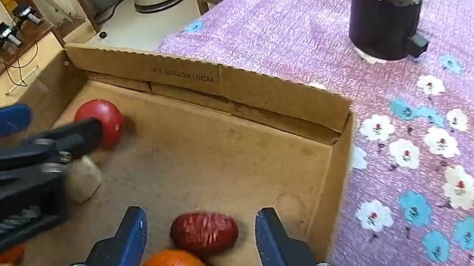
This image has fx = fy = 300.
**For the log: distance between the red tomato at (106, 112) and the wrinkled red date at (205, 233)? (in millimeters) Return JSON.**
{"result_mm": 94}

**how big is the wrinkled red date lengthwise
(in millimeters) Return JSON.**
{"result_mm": 32}

